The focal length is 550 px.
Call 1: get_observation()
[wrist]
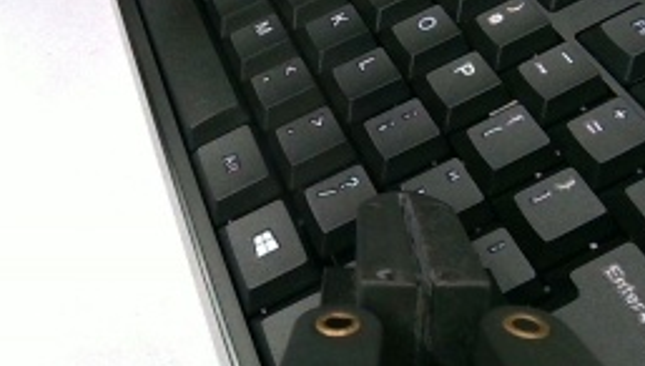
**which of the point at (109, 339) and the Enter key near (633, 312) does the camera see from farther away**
the point at (109, 339)

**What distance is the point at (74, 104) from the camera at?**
Roughly 7.1 inches from the viewpoint.

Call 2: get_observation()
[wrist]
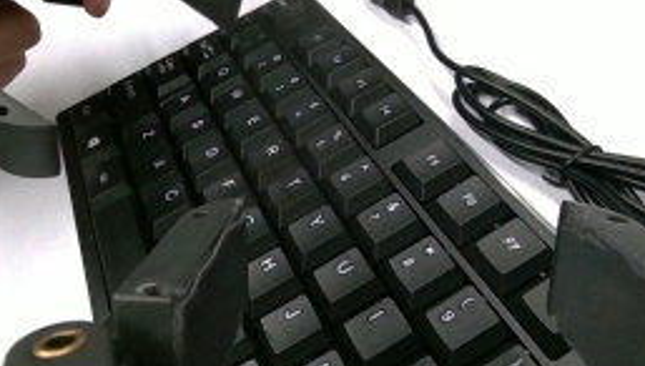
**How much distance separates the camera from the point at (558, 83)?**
I'd say 8.1 inches.

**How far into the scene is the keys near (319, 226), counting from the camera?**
6.4 inches from the camera.

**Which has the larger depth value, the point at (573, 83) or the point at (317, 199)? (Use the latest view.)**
The point at (573, 83) is further away.

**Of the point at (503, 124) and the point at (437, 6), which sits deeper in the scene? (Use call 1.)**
It would be the point at (437, 6).

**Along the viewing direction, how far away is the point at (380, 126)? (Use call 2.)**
7.2 inches from the camera.

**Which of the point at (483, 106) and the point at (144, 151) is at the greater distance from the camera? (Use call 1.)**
The point at (144, 151) is farther.

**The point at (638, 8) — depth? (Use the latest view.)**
The point at (638, 8) sits about 8.7 inches away.

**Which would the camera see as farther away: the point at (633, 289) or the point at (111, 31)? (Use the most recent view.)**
The farther one is the point at (111, 31).

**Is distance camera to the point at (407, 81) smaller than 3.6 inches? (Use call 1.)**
No

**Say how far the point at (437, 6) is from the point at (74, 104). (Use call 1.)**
It's about 4.7 inches.

